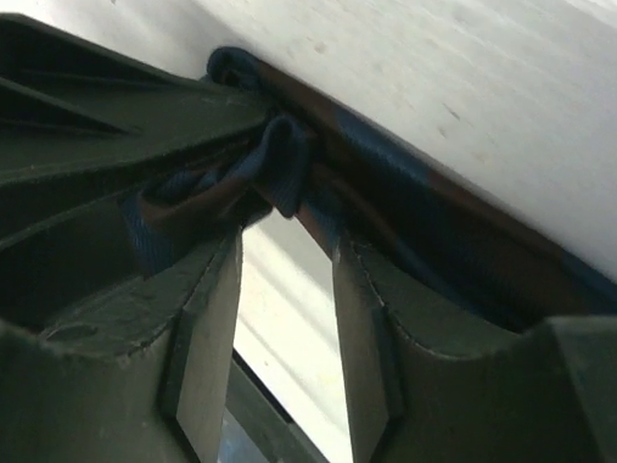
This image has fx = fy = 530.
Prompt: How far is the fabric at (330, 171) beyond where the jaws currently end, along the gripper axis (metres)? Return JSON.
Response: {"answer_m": 0.009}

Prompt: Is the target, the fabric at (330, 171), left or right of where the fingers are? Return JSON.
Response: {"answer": "right"}

